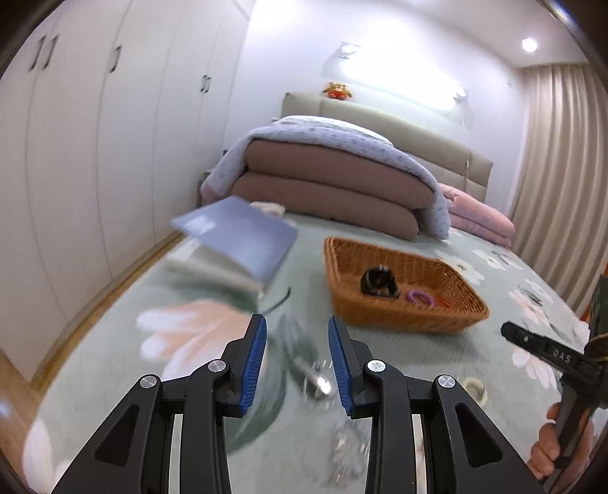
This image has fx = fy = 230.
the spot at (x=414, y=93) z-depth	1.44 metres.
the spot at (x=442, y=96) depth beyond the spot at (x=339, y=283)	1.11 metres.
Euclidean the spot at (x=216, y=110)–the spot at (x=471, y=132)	2.22 metres.
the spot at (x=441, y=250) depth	0.72 metres.
